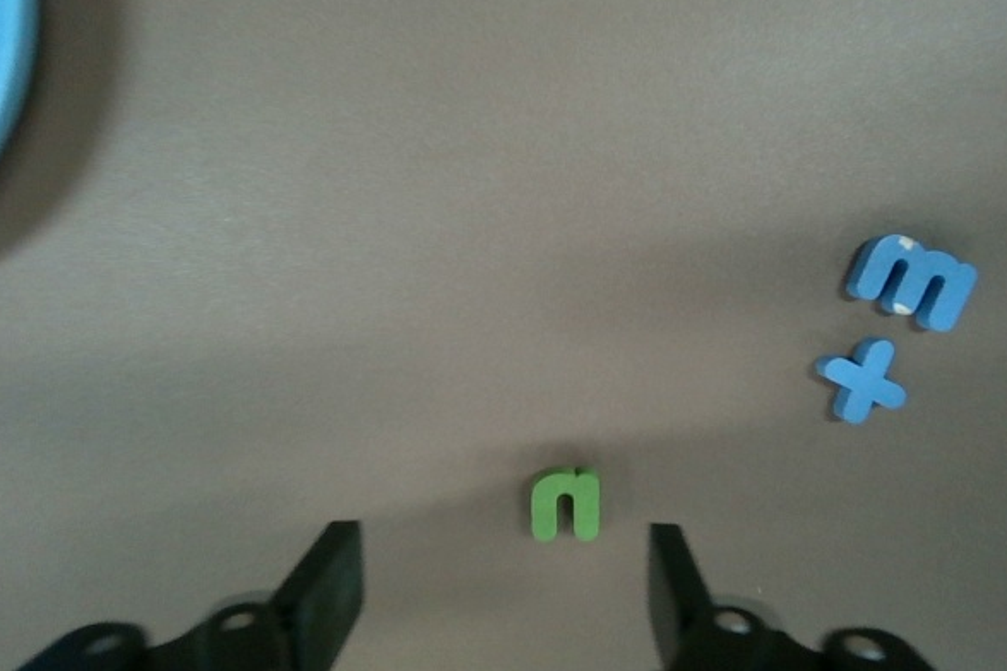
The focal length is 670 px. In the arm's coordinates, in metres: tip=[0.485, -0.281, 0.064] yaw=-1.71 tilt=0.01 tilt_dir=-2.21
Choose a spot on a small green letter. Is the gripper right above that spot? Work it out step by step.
Small green letter: pixel (579, 483)
Spot straight below the gripper: (513, 482)
Offset right in the image ~ 0.023 m
Offset up in the image ~ 0.001 m
Image right, in the arm's axes = (cos(yaw), sin(yaw)) = (cos(-1.71), sin(-1.71)) = (-0.139, -0.990)
Image up, in the arm's axes = (-sin(yaw), cos(yaw)) = (0.990, -0.139)
Move = offset right * image right + offset up * image up = 0.023 * (-0.139, -0.990) + 0.001 * (0.990, -0.139) = (-0.002, -0.023) m
New position = tip + move = (0.485, -0.281) + (-0.002, -0.023) = (0.483, -0.304) m
Distance to move = sqrt((-0.002)**2 + (-0.023)**2) = 0.023 m
Lined up (within 0.02 m)? 0.023 >= 0.02, so no
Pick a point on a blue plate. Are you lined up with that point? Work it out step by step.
Blue plate: pixel (19, 59)
Spot straight below the gripper: (513, 482)
Offset right in the image ~ -0.135 m
Offset up in the image ~ 0.138 m
Image right, in the arm's axes = (cos(yaw), sin(yaw)) = (cos(-1.71), sin(-1.71)) = (-0.139, -0.990)
Image up, in the arm's axes = (-sin(yaw), cos(yaw)) = (0.990, -0.139)
Move = offset right * image right + offset up * image up = -0.135 * (-0.139, -0.990) + 0.138 * (0.990, -0.139) = (0.155, 0.114) m
New position = tip + move = (0.485, -0.281) + (0.155, 0.114) = (0.640, -0.167) m
Distance to move = sqrt(0.155**2 + 0.114**2) = 0.192 m
Lined up (within 0.02 m)? 0.192 >= 0.02, so no
